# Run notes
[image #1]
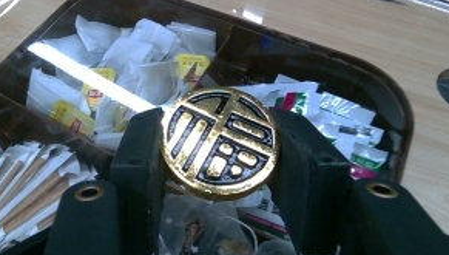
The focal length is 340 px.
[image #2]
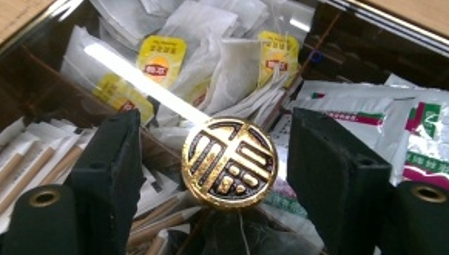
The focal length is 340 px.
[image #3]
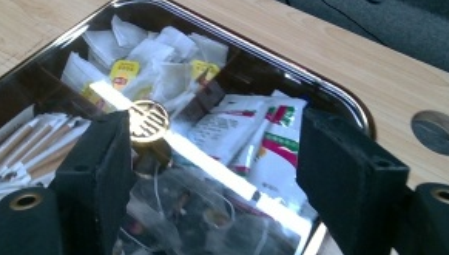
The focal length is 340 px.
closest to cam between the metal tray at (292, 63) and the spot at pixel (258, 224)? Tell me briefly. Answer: The spot at pixel (258, 224) sits closer.
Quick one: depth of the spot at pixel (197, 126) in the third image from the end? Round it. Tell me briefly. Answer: I'd estimate 9 cm.
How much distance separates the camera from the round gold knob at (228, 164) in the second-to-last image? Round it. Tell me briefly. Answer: Close to 11 cm.
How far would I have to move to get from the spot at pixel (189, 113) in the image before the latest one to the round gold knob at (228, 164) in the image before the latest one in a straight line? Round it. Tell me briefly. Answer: Roughly 6 cm in a straight line.
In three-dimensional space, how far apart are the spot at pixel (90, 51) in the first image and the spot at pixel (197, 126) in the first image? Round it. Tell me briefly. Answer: Approximately 19 cm.
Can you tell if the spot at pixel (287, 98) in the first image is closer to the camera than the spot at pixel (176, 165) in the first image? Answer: No.
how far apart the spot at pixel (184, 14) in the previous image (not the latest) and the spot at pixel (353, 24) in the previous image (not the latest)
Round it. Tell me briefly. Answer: Around 10 cm, point to point.
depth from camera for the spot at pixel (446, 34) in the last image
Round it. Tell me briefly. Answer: About 143 cm.
